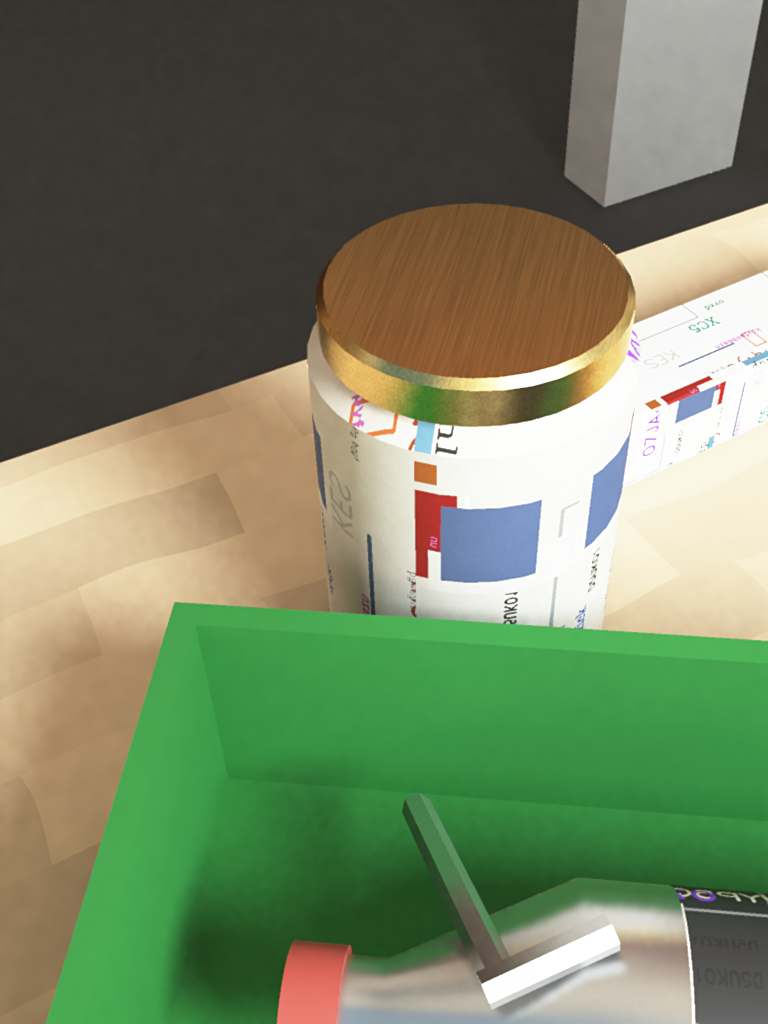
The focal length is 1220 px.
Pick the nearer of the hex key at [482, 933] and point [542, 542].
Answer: The hex key at [482, 933].
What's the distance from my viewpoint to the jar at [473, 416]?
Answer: 28.9 centimetres.
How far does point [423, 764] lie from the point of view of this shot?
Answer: 35.3 centimetres.
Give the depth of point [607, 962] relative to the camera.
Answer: 25.4 centimetres.
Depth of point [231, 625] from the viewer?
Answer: 31.9 centimetres.
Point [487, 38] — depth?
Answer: 258.7 centimetres.
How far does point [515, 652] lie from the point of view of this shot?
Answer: 31.3 centimetres.
